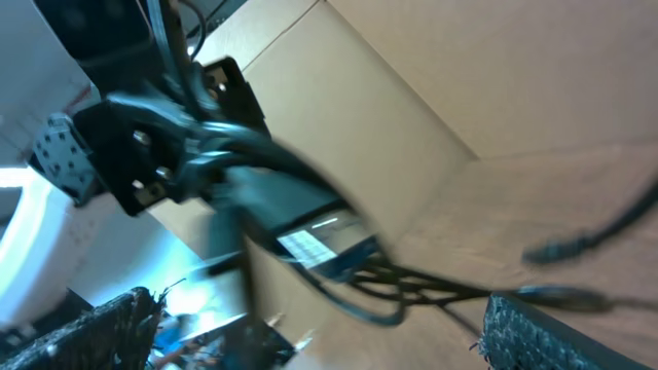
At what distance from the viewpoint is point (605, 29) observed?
1.302ft

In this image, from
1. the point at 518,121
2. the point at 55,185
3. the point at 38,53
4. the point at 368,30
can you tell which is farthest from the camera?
the point at 38,53

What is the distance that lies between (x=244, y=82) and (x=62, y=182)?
0.185 metres

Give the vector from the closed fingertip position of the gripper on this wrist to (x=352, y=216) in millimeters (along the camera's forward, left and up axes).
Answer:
(25, -9, 23)

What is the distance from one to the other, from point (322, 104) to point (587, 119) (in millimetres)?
644

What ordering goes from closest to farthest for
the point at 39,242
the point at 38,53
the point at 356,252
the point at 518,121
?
the point at 356,252 < the point at 39,242 < the point at 518,121 < the point at 38,53

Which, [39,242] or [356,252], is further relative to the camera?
[39,242]

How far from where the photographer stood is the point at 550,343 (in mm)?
68

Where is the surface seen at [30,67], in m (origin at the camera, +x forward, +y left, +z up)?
(2.831, 2.533, 0.994)

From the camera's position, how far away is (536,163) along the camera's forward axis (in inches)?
26.25

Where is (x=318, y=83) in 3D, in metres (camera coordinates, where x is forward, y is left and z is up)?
(0.990, 0.024, 0.296)

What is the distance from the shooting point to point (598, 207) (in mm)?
445

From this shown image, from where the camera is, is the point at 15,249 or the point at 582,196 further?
the point at 582,196

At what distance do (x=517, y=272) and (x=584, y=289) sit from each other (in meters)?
0.108

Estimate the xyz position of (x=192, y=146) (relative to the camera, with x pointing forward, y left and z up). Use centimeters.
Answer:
(13.9, 5.6, 1.5)

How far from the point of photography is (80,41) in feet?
0.554

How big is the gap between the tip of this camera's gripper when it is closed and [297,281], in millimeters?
917

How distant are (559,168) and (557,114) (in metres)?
0.094

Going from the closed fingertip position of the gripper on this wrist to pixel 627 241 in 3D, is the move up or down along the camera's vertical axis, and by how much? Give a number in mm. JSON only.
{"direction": "down", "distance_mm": 30}

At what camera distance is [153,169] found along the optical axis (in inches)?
7.26

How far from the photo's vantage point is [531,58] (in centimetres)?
51.6

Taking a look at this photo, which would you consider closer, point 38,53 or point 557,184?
point 557,184

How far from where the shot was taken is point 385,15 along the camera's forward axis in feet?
2.399

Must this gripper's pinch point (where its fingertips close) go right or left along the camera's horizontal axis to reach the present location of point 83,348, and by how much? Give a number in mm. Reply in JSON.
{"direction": "left", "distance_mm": 47}

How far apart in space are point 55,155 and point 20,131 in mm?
3563

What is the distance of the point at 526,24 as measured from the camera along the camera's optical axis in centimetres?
47.2

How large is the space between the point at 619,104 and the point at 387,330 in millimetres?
531
